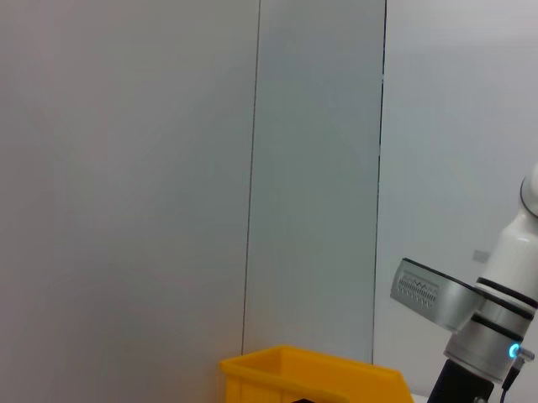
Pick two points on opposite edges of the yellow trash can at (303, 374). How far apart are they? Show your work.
Actual span: about 21.8 cm
Opposite edges: (226, 374), (400, 374)
Apparent span = 400 - 226 = 174 px
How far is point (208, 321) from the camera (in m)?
0.651
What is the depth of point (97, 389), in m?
0.526
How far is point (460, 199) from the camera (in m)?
0.951
